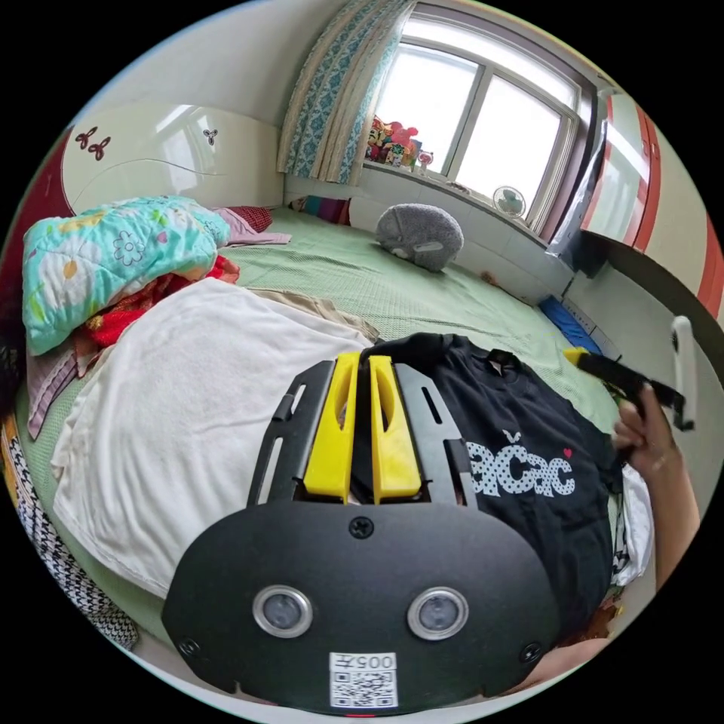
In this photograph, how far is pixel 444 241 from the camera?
84.6 cm

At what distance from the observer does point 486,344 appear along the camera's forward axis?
54.4 cm

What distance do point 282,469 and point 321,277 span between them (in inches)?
23.06

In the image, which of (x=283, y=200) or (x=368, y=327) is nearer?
(x=368, y=327)

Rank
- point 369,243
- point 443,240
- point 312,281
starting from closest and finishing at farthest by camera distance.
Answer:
point 312,281
point 443,240
point 369,243

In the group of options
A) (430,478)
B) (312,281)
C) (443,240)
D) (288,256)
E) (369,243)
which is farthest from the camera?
(369,243)

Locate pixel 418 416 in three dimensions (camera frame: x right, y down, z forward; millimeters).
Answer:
(22, 20, 84)

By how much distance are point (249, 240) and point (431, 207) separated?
800 millimetres

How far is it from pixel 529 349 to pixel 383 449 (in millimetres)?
813

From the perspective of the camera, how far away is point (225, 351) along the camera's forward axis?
163 millimetres

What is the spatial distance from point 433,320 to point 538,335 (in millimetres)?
679

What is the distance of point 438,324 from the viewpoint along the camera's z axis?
524 millimetres

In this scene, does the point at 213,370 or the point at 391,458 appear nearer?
the point at 391,458

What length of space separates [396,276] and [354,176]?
0.91 m

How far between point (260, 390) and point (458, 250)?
42.87 inches

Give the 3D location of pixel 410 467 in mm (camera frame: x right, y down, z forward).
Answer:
(16, 34, 67)

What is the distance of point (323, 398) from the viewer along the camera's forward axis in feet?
0.29

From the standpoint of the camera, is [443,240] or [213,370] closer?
[213,370]

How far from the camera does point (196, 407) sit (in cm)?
12.8

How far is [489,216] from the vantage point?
1.05 metres

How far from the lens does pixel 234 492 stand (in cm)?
11.7

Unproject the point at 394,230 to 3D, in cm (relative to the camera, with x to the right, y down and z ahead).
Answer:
(14.5, -66.5, 90.2)

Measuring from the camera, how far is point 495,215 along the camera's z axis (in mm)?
1032
